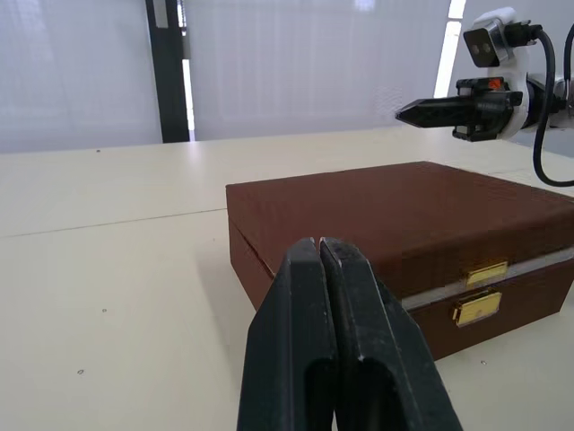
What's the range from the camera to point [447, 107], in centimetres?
33.3 centimetres.
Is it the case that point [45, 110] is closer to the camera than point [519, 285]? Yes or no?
No.
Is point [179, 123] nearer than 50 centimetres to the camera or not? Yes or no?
No.
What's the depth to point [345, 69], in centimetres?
104.3 centimetres.
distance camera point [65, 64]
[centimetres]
79.1 centimetres.
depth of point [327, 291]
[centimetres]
7.1 centimetres.
